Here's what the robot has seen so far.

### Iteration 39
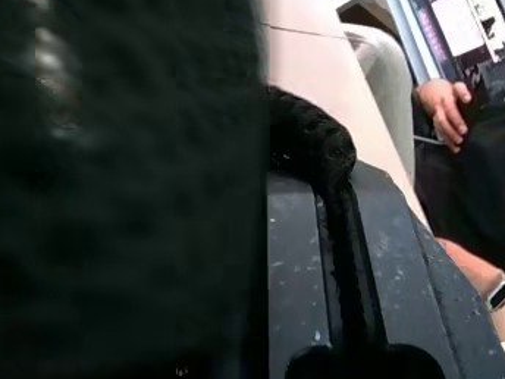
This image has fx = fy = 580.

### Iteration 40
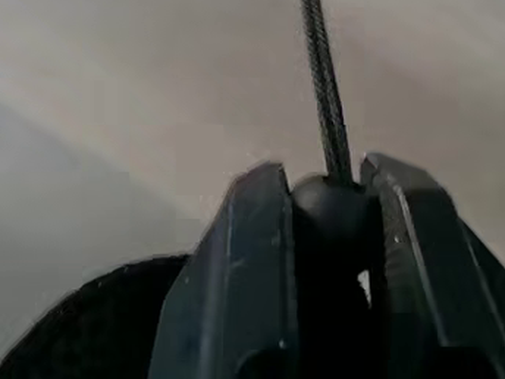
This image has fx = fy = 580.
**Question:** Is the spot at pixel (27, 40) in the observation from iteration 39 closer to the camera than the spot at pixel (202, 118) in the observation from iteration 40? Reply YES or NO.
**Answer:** YES

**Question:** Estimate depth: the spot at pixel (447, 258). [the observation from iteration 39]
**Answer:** 6.7 centimeters

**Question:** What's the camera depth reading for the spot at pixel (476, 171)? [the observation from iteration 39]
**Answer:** 97.8 centimeters

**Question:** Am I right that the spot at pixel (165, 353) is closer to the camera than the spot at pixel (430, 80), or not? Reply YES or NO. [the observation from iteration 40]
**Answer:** YES

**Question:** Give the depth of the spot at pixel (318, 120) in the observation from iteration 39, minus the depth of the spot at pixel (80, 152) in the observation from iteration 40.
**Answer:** -7.4 centimeters

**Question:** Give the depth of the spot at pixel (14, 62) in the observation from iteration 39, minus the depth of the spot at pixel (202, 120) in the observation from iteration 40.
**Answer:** -10.4 centimeters

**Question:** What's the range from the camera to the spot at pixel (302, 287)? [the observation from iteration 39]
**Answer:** 6.2 centimeters

